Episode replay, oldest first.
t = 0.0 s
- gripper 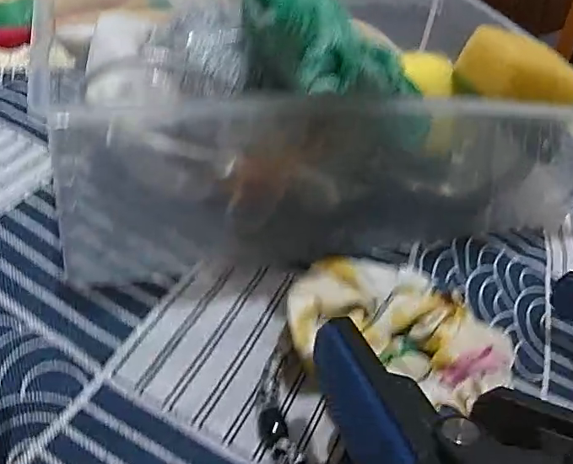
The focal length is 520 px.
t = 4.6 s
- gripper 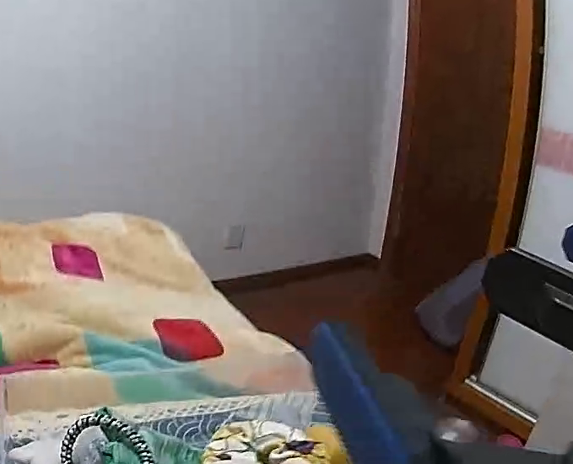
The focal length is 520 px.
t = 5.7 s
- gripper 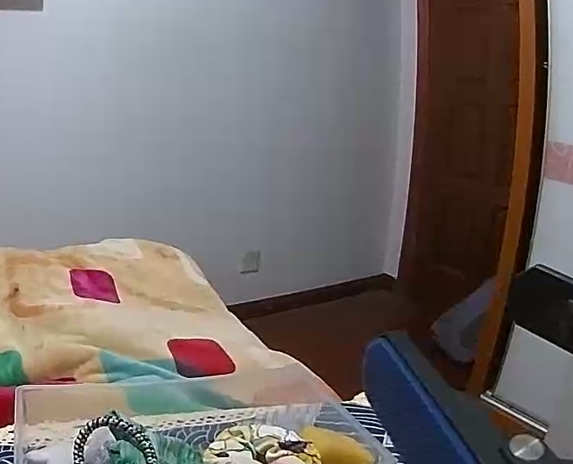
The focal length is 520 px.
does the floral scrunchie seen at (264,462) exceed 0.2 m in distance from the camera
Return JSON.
{"estimate": true}

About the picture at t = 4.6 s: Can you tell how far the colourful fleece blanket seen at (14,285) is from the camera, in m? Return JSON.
{"estimate_m": 0.705}

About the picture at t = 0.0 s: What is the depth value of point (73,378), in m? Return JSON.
{"estimate_m": 0.140}

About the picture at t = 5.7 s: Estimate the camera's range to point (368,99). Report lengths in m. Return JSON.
{"estimate_m": 2.306}

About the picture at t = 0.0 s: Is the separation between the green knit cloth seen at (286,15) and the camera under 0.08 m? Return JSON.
{"estimate": false}

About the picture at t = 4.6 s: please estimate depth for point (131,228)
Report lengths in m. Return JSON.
{"estimate_m": 0.972}

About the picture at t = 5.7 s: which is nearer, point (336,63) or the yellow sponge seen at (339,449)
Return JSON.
{"estimate": "yellow sponge seen at (339,449)"}

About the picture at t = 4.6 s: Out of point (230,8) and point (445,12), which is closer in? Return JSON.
{"estimate": "point (230,8)"}

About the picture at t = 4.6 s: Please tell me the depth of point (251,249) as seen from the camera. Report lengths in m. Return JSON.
{"estimate_m": 2.165}

